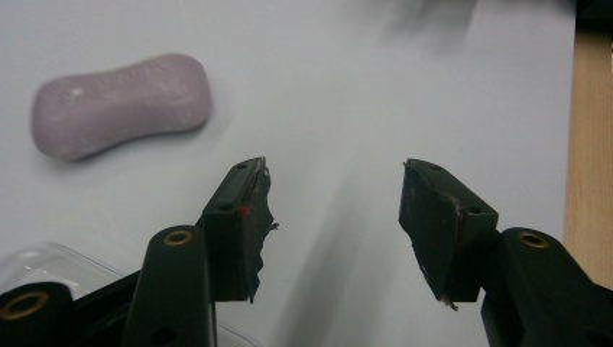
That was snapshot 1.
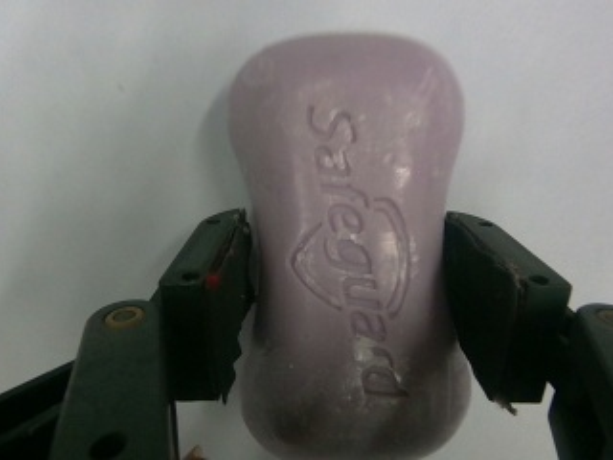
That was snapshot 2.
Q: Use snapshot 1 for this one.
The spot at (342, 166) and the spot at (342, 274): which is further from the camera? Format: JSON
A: {"answer": "spot at (342, 166)"}
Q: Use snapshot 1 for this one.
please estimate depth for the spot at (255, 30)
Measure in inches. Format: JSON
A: {"answer_in": 9.1}
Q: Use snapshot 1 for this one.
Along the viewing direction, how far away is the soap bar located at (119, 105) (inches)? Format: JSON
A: {"answer_in": 6.4}
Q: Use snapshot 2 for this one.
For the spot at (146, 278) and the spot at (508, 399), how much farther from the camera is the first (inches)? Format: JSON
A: {"answer_in": 1.4}
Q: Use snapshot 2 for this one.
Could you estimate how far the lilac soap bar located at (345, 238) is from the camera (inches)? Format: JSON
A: {"answer_in": 3.0}
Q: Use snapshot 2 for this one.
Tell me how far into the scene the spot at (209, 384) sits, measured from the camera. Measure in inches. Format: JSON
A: {"answer_in": 2.8}
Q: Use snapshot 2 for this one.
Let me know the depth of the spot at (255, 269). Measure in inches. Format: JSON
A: {"answer_in": 3.5}
